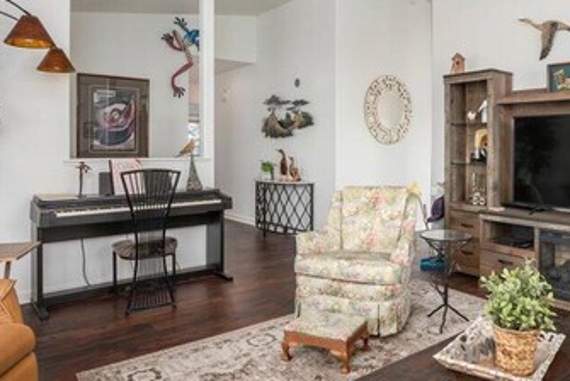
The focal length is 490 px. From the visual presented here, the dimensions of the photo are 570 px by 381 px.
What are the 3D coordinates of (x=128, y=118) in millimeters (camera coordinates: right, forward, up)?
(-1859, 6346, 904)

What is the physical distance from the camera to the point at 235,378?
2.69 m

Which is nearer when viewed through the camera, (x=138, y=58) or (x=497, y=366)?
(x=497, y=366)

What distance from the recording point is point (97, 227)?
4.49 m

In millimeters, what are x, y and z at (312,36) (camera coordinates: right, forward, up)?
(383, 6214, 1985)

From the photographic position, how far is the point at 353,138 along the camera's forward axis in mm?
5995

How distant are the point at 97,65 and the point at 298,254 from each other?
14.1ft

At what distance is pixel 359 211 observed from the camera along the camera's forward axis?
142 inches

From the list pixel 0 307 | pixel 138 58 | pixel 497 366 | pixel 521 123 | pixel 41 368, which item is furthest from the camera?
pixel 138 58

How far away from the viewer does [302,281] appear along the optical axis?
3322 millimetres

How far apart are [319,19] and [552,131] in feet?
11.4

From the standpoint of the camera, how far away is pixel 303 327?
275 centimetres

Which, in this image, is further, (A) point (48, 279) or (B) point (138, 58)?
(B) point (138, 58)

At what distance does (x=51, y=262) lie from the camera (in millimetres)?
4481

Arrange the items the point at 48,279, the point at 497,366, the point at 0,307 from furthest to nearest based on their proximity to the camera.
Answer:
the point at 48,279 → the point at 0,307 → the point at 497,366

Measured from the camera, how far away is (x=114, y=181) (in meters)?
4.29

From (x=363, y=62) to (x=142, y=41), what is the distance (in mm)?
2898

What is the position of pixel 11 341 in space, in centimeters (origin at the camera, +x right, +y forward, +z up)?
(-111, 226, -62)

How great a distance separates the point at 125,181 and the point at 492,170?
2975mm

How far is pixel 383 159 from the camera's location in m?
6.21

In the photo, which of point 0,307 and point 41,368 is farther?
point 41,368

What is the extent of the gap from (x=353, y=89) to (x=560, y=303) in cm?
352

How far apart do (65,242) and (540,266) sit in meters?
3.88
